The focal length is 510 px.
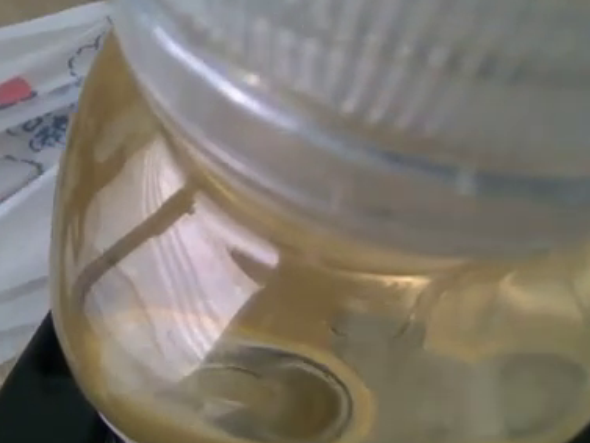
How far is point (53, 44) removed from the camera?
0.347 m

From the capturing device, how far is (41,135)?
1.188 ft

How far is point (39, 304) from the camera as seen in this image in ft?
0.965

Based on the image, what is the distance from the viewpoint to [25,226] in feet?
0.882
